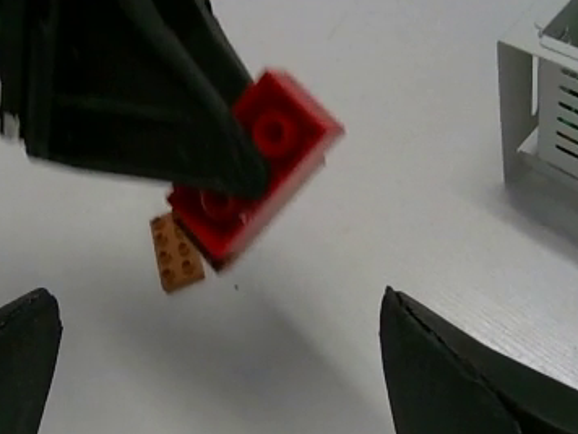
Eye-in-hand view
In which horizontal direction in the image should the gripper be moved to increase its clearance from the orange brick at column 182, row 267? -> right
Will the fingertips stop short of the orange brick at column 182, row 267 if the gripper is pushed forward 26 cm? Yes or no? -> no
